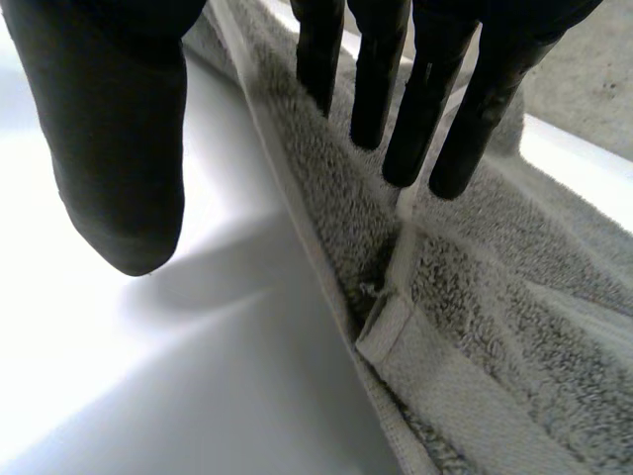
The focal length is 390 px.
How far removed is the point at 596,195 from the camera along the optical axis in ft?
1.511

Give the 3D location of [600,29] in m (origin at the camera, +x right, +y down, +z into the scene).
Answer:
(0.397, -0.283, 0.533)

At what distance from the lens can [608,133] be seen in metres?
0.564

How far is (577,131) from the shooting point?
58.5 centimetres

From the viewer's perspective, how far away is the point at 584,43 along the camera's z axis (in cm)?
54.8

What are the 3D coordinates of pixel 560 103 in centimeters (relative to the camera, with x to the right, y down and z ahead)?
(37.6, -19.9, 58.8)

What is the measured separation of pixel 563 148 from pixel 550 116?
0.314 ft

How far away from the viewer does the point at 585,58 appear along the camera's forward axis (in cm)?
55.3

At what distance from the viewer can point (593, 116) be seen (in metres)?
0.568

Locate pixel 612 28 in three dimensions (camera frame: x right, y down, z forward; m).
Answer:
(0.408, -0.280, 0.526)

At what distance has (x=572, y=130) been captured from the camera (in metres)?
0.587

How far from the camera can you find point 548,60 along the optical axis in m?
0.579

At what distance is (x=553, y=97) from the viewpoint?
0.590 meters
